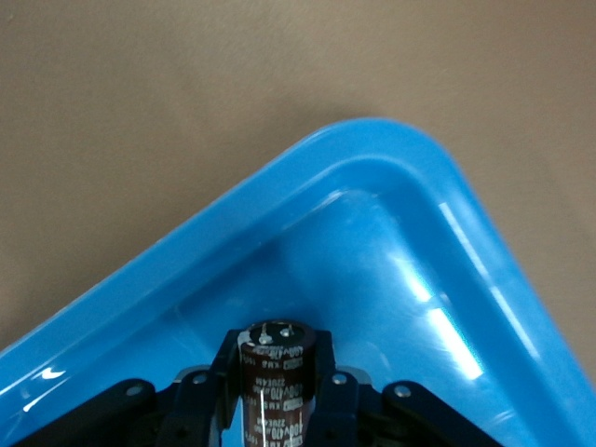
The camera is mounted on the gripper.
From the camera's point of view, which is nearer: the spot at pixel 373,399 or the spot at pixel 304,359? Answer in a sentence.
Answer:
Between the spot at pixel 373,399 and the spot at pixel 304,359, the one more in the foreground is the spot at pixel 373,399.
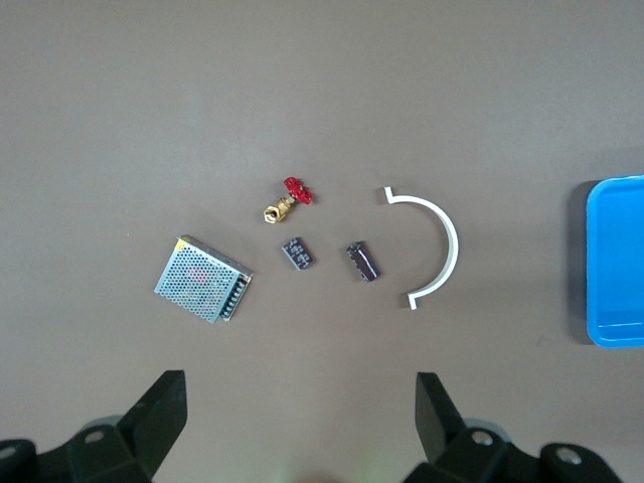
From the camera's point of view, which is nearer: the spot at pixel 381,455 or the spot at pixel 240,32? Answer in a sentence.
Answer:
Between the spot at pixel 381,455 and the spot at pixel 240,32, the one more in the foreground is the spot at pixel 240,32.
